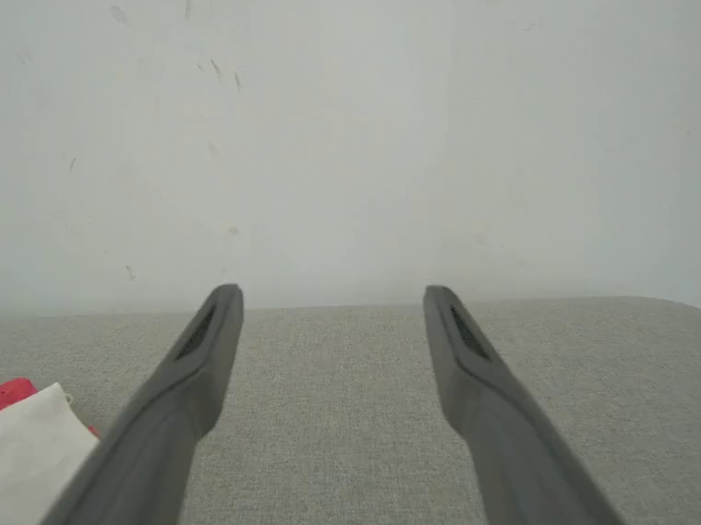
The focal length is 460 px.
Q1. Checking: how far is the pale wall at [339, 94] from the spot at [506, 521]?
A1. Approximately 400 millimetres.

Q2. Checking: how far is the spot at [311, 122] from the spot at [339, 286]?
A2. Approximately 187 millimetres.

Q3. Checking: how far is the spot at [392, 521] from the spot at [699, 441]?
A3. Approximately 185 millimetres.

